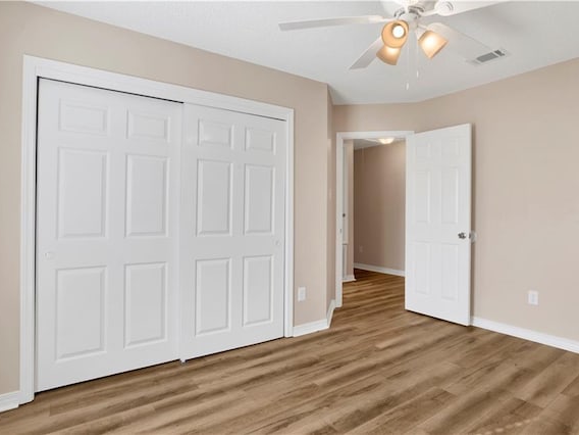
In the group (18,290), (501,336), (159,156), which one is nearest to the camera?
(18,290)

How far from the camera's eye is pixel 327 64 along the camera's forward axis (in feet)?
9.97

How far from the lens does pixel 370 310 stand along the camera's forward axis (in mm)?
4083

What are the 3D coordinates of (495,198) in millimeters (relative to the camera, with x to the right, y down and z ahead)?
(2063, -189, 3417)

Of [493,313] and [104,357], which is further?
[493,313]

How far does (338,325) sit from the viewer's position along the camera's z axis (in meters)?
3.59

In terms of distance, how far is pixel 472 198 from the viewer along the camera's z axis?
3608 millimetres

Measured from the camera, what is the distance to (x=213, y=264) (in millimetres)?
2893

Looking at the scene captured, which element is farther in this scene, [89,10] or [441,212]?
[441,212]

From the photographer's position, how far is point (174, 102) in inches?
108

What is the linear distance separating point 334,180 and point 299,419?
276 cm

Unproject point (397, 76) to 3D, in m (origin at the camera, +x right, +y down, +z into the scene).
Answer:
(1.02, -1.34, 3.28)

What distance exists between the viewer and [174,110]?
9.01ft

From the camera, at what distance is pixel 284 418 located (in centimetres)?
199

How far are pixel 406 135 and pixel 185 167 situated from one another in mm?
2645

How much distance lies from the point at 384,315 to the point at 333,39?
2862mm

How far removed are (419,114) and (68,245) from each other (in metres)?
3.70

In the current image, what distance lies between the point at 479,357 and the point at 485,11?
2529 millimetres

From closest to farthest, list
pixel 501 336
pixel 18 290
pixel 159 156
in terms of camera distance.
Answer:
pixel 18 290
pixel 159 156
pixel 501 336

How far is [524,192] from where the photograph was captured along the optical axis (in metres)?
3.19

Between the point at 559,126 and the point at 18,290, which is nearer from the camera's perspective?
the point at 18,290

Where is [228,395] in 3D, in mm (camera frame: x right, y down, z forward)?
(-383, 1131, 2241)

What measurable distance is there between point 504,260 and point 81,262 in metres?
3.64
